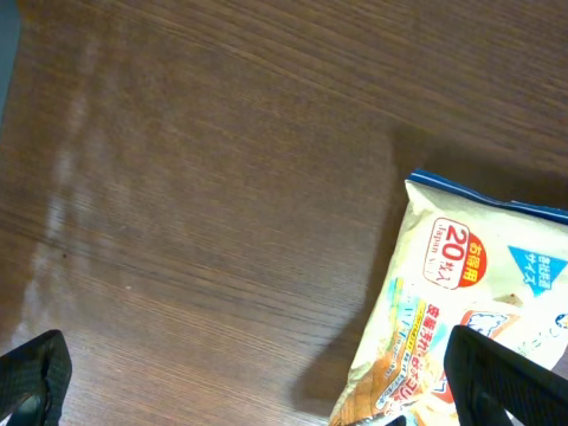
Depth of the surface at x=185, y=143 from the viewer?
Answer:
about 25.1 cm
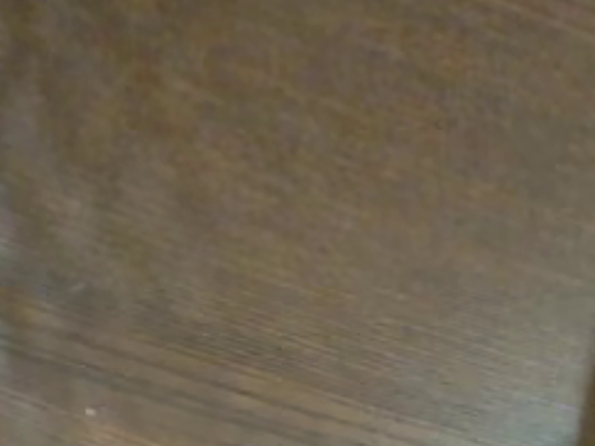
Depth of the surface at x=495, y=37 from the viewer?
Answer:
about 24.3 cm
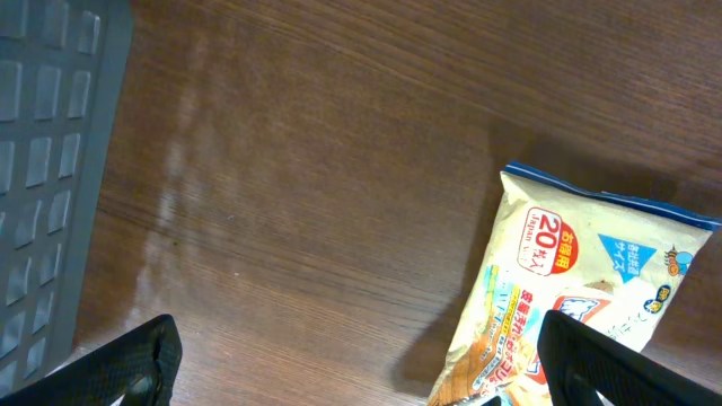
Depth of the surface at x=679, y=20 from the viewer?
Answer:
about 22.5 cm
